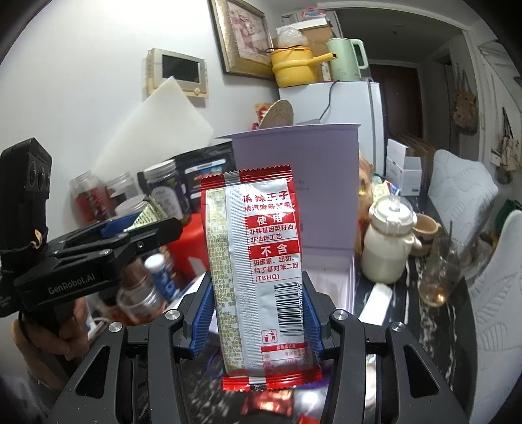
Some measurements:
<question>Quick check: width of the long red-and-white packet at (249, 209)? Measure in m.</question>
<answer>Close to 0.047 meters.</answer>
